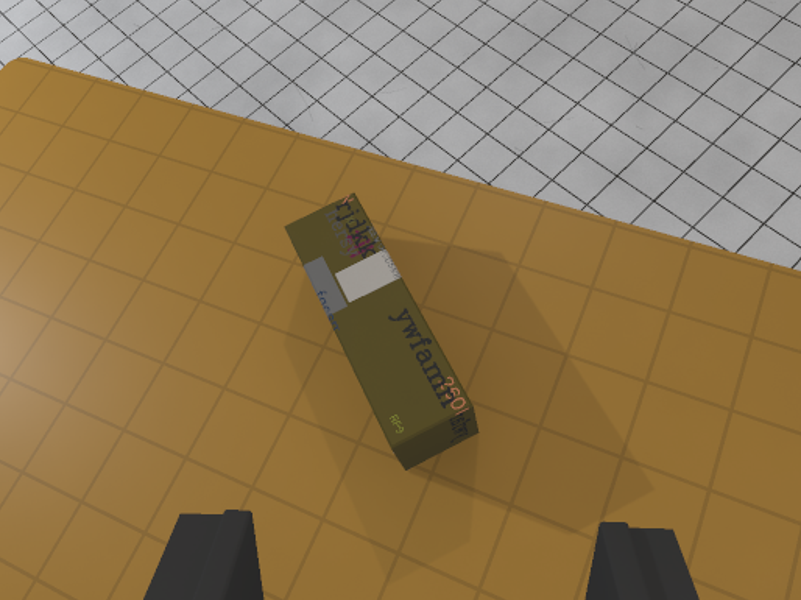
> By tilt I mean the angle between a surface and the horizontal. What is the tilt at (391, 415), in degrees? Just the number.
0
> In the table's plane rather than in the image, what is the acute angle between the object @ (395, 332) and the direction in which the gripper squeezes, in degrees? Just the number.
62
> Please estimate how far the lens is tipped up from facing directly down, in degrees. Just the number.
28
